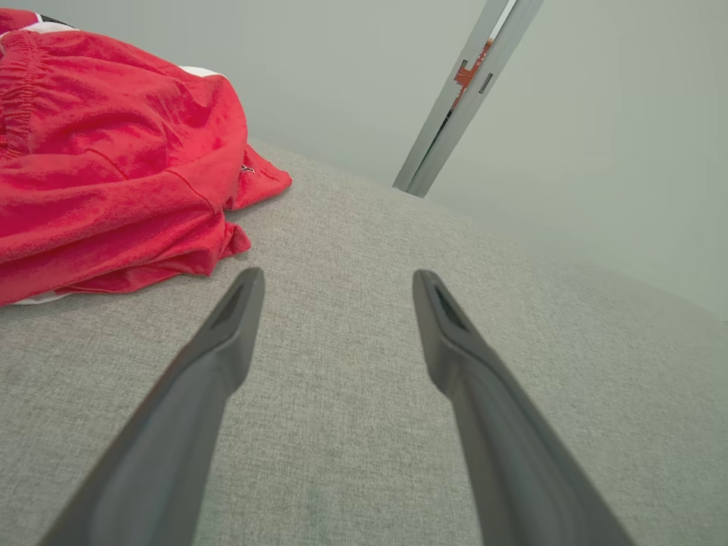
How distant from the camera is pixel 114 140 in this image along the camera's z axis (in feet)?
0.587

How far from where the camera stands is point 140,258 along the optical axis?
0.184m

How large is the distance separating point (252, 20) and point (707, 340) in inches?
31.61

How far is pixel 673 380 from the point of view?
371 mm

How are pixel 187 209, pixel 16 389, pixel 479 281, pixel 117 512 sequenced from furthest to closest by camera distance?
pixel 479 281 → pixel 187 209 → pixel 16 389 → pixel 117 512

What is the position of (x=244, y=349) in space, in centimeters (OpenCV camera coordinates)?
(-2.7, 1.7, 8.2)

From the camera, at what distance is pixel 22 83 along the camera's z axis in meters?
0.168

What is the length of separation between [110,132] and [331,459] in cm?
20.8

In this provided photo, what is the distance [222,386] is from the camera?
7.5 centimetres

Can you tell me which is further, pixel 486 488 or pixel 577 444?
pixel 577 444

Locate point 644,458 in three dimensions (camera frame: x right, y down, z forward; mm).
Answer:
(196, 130, 275)

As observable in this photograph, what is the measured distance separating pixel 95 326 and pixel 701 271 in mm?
1209

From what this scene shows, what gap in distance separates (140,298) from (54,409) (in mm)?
69

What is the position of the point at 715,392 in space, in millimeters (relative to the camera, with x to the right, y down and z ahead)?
(354, 121, 395)

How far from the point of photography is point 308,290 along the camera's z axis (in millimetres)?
254

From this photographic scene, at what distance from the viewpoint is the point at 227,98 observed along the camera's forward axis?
0.984 ft

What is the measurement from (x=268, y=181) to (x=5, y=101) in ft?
0.600

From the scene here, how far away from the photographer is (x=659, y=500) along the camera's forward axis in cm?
25.6

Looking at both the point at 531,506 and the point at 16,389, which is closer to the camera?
the point at 531,506

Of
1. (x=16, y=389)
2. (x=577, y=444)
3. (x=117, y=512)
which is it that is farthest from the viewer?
(x=577, y=444)

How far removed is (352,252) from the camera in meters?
0.305

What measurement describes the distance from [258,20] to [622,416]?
701 millimetres

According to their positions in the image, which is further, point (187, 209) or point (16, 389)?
point (187, 209)
